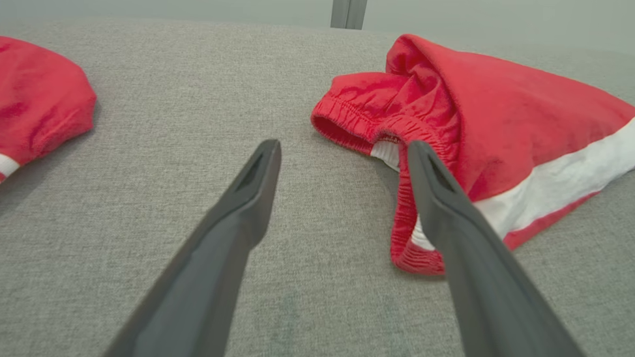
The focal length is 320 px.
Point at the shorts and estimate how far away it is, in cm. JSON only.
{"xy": [505, 117], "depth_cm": 17.8}
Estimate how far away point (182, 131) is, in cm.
22.0
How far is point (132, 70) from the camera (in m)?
0.269
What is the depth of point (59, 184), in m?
0.177
